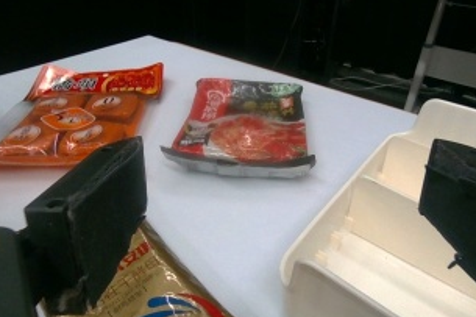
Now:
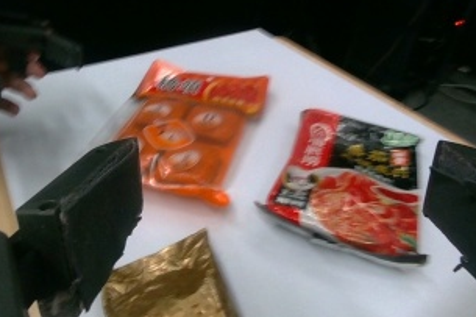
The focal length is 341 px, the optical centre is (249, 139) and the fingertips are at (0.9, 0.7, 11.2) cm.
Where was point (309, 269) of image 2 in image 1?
[222, 195]
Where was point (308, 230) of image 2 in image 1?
[212, 159]
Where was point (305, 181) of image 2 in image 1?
[205, 128]
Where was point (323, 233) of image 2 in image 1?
[226, 158]
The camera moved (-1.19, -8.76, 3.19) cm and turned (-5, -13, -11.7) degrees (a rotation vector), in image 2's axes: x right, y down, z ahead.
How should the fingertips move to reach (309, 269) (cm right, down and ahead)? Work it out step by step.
In image 1: (222, 195)
Lens distortion: small
With the camera's turn undone = (222, 195) rotated by (5, 13, 11.7) degrees = (291, 166)
Parallax in y = 166 - 269 = -103 px
Pixels from centre = 166 - 139 = 27 px
Depth = (focal length · move down - pixels from centre · move ahead) / parallax = (341 · (-8.76) - 27 · 3.19) / (-103) = (-2987.16 - 86.13) / (-103) = -3073.29 / (-103) = 29.8 cm
Right of the camera = (x - centre x) · depth / focal length = (309 - 249) · 29.8 / 341 = 5.2 cm
Down from the camera = (y - centre y) · depth / focal length = (269 - 139) · 29.8 / 341 = 11.4 cm
Offset = (right, down, depth) - fingertips = (5.2, 11.4, 29.8) - (0.9, 0.7, 11.2) = (4.3, 10.7, 18.6) cm
Between the fingers? no
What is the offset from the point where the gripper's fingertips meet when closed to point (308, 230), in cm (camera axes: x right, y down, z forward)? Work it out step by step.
In image 1: (212, 159)
Lens distortion: small
With the camera's turn undone = (212, 159) rotated by (5, 13, 11.7) degrees = (289, 129)
Parallax in y = 129 - 230 = -101 px
Pixels from centre = 129 - 139 = -10 px
Depth = (focal length · move down - pixels from centre · move ahead) / parallax = (341 · (-8.76) - (-10) · 3.19) / (-101) = (-2987.16 - (-31.9)) / (-101) = -2955.26 / (-101) = 29.3 cm
Right of the camera = (x - centre x) · depth / focal length = (308 - 249) · 29.3 / 341 = 5.1 cm
Down from the camera = (y - centre y) · depth / focal length = (230 - 139) · 29.3 / 341 = 7.8 cm
Offset = (right, down, depth) - fingertips = (5.1, 7.8, 29.3) - (0.9, 0.7, 11.2) = (4.2, 7.1, 18.1) cm
Between the fingers? no
